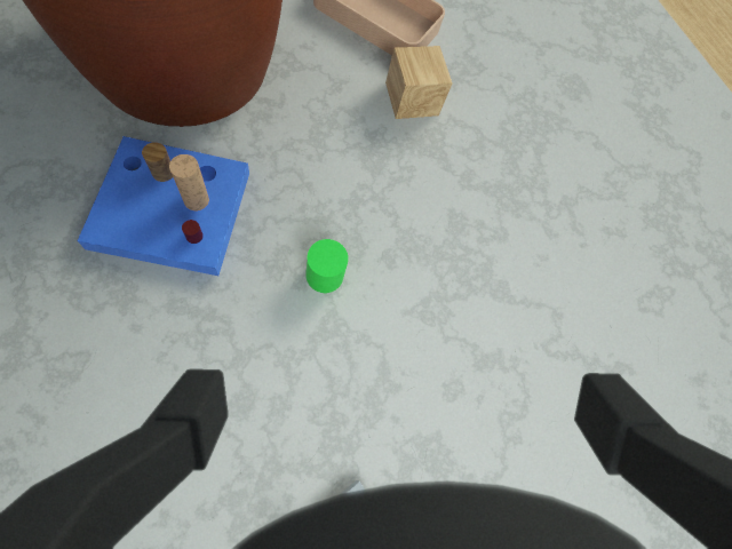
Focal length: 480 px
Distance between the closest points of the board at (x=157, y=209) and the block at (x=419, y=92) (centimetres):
16.1
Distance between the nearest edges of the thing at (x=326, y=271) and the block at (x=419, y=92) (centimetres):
17.3
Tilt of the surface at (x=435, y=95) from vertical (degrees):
0
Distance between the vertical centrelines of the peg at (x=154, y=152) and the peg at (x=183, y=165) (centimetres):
4.0
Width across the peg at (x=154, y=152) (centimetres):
1.9
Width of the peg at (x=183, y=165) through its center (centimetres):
2.1
